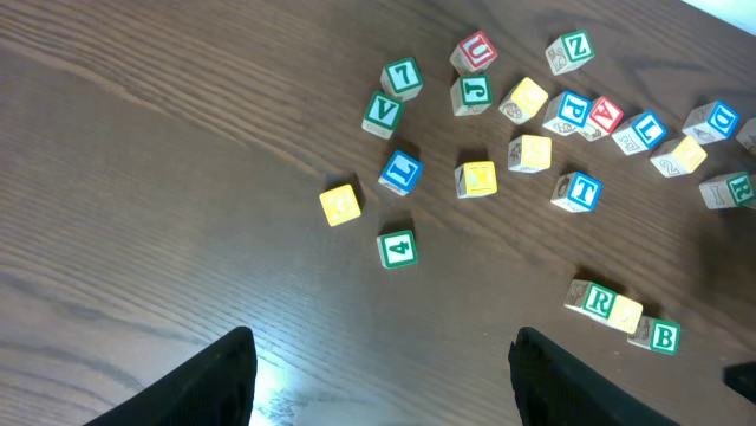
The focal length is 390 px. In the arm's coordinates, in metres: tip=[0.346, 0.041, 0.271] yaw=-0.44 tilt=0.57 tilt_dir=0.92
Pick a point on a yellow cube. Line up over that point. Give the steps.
Yellow cube: pixel (339, 202)
Where the gripper would land: (339, 276)
Offset right in the image ~ -0.002 m
Offset up in the image ~ 0.068 m
Image right, in the arm's axes = (cos(yaw), sin(yaw)) = (cos(-0.44), sin(-0.44)) = (0.905, -0.426)
Image up, in the arm's axes = (-sin(yaw), cos(yaw)) = (0.426, 0.905)
Move = offset right * image right + offset up * image up = -0.002 * (0.905, -0.426) + 0.068 * (0.426, 0.905) = (0.027, 0.062) m
Target = tip + move = (0.346, 0.041) + (0.027, 0.062) = (0.373, 0.103) m
Length of the move = sqrt(0.027**2 + 0.062**2) = 0.068 m
Already lined up (within 0.02 m)? 0.068 >= 0.02, so no
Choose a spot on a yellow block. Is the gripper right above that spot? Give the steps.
Yellow block: pixel (528, 96)
Where the gripper would land: (339, 276)
Offset right in the image ~ 0.180 m
Offset up in the image ~ 0.177 m
Image right, in the arm's axes = (cos(yaw), sin(yaw)) = (cos(-0.44), sin(-0.44)) = (0.905, -0.426)
Image up, in the arm's axes = (-sin(yaw), cos(yaw)) = (0.426, 0.905)
Move = offset right * image right + offset up * image up = 0.180 * (0.905, -0.426) + 0.177 * (0.426, 0.905) = (0.238, 0.084) m
Target = tip + move = (0.346, 0.041) + (0.238, 0.084) = (0.584, 0.125) m
Length of the move = sqrt(0.238**2 + 0.084**2) = 0.252 m
Lined up (within 0.02 m)? 0.252 >= 0.02, so no
